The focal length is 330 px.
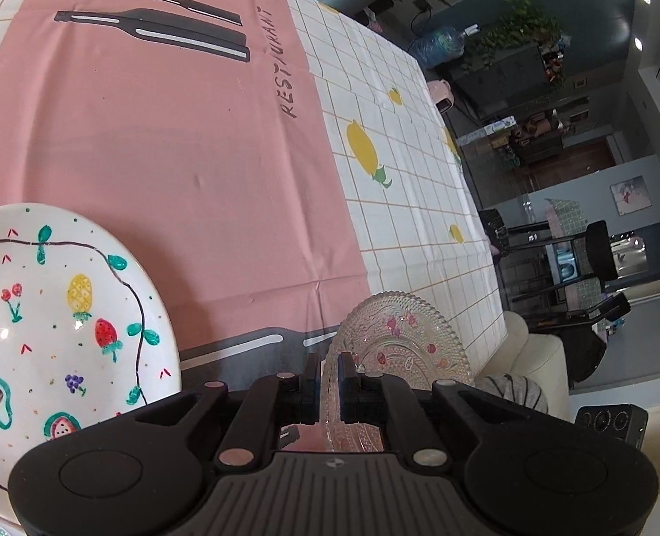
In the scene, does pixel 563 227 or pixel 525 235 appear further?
pixel 525 235

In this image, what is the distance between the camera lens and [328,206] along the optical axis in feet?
0.894

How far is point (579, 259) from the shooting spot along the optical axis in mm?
1856

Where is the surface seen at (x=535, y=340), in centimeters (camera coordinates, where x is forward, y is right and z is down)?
(75.6, 55.7, 19.1)

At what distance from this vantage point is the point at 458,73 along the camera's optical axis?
231.6 cm

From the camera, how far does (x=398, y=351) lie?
21.0 cm

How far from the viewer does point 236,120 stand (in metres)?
0.222

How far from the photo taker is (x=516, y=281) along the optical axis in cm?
264.1

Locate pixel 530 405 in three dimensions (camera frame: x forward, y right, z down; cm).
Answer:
(30.6, 23.1, 15.6)

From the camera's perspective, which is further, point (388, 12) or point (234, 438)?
point (388, 12)

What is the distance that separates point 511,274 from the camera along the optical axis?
2.610m

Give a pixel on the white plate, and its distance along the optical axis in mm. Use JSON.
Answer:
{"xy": [59, 315], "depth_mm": 110}

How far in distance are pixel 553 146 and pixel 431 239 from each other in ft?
16.324

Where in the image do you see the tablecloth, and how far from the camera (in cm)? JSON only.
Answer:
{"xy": [404, 200], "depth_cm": 37.5}

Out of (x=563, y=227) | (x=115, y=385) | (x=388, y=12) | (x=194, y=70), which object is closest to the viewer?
(x=115, y=385)

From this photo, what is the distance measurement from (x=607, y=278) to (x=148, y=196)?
8.285ft

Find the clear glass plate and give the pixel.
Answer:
[399, 346]

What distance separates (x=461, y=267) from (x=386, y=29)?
6.874 ft

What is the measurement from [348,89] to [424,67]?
237.4cm

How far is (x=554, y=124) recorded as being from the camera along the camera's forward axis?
11.523ft
